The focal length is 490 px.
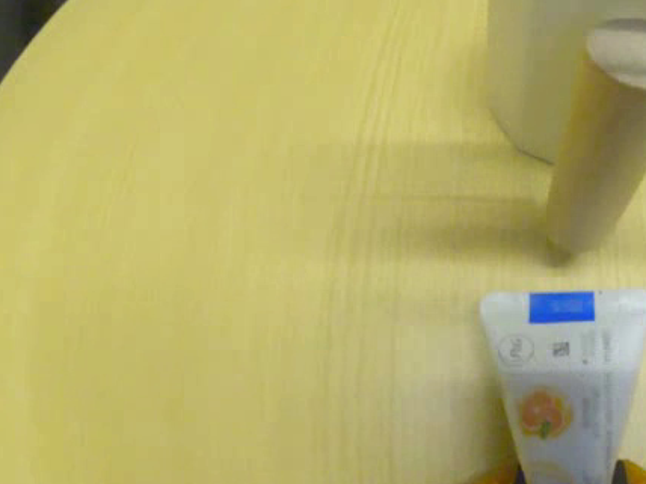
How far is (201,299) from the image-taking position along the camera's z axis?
207 millimetres

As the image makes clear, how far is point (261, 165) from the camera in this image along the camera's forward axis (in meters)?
0.219

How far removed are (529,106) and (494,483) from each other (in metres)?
0.144

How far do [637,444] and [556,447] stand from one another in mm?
55

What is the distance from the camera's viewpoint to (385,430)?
16.3 cm

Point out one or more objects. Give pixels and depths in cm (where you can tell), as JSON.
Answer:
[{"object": "yellow wooden desk", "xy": [209, 251], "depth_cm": 21.3}, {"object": "toothpaste", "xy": [568, 388]}, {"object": "white cup", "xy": [601, 9], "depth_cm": 9.4}]

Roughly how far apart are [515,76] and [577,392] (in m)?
0.118

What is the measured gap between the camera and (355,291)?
184mm

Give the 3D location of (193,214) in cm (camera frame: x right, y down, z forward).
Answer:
(-6.3, -1.5, 22.4)

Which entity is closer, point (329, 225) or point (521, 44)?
point (521, 44)

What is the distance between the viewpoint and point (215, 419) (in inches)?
7.39

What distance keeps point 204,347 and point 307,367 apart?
4.9cm

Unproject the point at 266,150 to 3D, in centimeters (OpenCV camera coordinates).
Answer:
(-2.9, -4.6, 22.2)

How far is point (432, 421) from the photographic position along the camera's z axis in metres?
0.158

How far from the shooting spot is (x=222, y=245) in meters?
0.212

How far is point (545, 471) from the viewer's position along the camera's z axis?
0.106 meters

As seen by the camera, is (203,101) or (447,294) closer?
(447,294)

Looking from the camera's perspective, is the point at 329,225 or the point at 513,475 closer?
the point at 513,475
